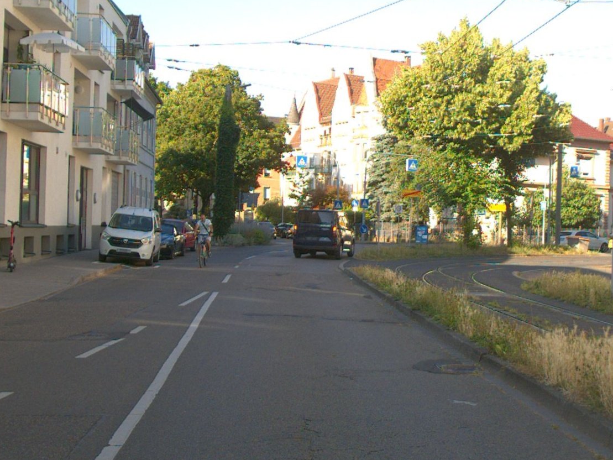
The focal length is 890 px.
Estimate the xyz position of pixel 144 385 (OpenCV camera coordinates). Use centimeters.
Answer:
(-155, 141, 862)

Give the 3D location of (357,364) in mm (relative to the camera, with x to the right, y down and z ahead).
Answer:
(591, 1469, 10219)

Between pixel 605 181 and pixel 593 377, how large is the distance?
71.4m

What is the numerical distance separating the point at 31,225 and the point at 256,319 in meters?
15.5

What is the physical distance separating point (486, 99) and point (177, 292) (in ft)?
99.2

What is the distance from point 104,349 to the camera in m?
10.9

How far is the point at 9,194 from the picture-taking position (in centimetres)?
2453

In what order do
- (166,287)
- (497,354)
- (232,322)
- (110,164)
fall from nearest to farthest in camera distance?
(497,354)
(232,322)
(166,287)
(110,164)

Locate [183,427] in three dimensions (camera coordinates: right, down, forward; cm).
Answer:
(-93, 142, 681)

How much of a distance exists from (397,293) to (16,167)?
1249 centimetres

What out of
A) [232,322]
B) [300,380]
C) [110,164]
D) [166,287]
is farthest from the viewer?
[110,164]

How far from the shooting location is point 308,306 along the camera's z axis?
55.4 ft

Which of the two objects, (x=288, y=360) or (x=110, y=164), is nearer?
(x=288, y=360)

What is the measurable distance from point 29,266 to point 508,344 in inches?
743

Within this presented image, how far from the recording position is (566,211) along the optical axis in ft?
228

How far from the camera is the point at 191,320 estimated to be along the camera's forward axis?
13.9 metres

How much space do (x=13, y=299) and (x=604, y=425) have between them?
13578 millimetres

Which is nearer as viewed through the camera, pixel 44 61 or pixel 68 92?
pixel 44 61

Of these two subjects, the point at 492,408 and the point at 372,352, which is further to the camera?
the point at 372,352

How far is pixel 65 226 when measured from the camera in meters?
31.3

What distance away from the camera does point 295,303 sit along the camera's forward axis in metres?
17.3

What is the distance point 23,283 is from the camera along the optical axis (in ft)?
68.6

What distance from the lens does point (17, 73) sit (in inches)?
929
